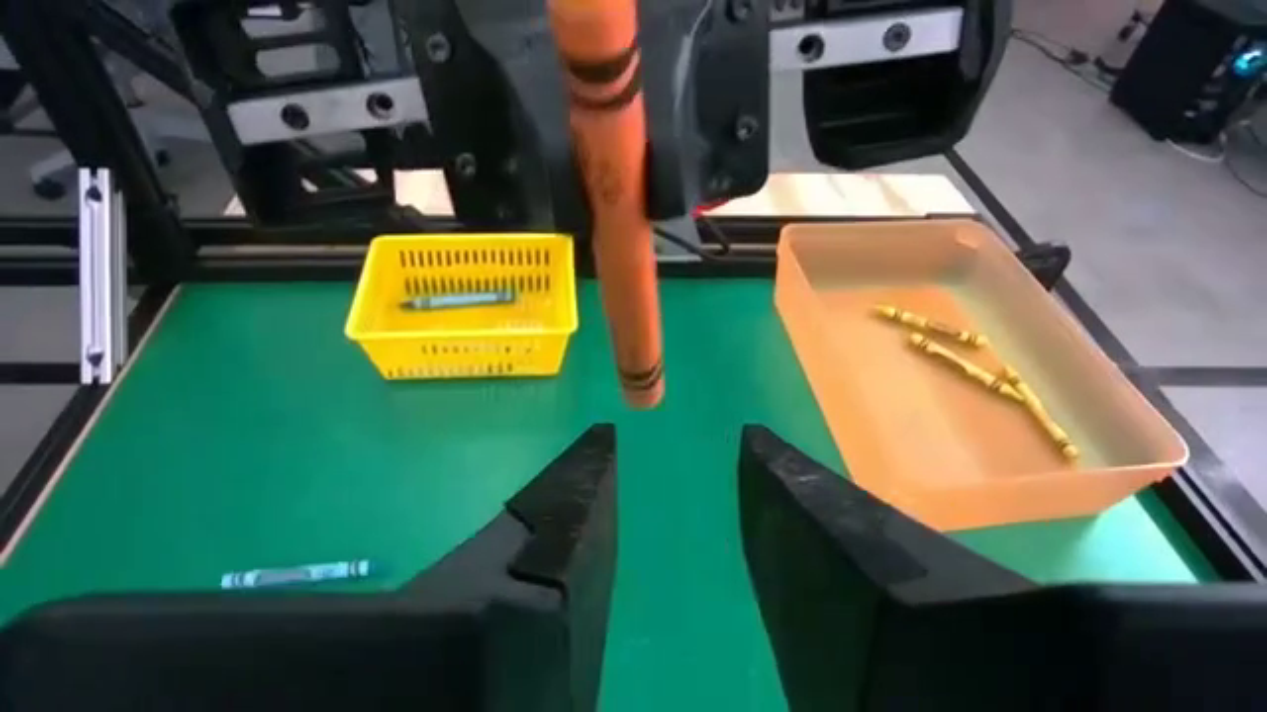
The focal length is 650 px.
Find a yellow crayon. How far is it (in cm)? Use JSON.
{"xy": [974, 339], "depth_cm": 52.0}
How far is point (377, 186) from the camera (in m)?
0.170
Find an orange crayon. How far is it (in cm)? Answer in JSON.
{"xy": [630, 305], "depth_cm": 9.7}
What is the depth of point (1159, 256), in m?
2.129
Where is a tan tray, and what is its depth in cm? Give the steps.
Location: (947, 447)
Endpoints: (804, 225), (1070, 516)
Apparent size = √((1070 − 804)² + (516 − 225)²) = 394 px
True size ≈ 27.4 cm
Distance = focal length × true size ÷ apparent size = 650 × 27.4 ÷ 394 = 45.2 cm
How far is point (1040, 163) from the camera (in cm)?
254.8
